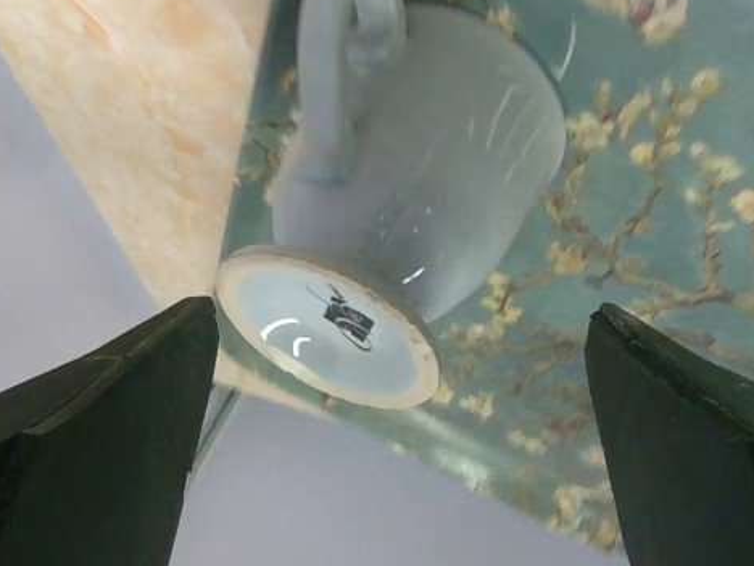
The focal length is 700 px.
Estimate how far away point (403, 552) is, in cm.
49.1
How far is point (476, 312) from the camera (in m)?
0.322
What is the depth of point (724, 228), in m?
0.231
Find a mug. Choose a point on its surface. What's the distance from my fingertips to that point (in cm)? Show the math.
Where the fingertips would meet: at (394, 323), depth ≈ 14.9 cm
Mug: at (424, 155), depth ≈ 19.0 cm
Ahead = object depth − fingertip depth = 19.0 − 14.9 = 4.1 cm
Right of the fingertips ≈ 0.8 cm
Down from the fingertips ≈ -4.0 cm
Total distance = √(ahead² + right² + down²) = √(4.1² + 0.8² + (-4.0)²) = 5.8 cm
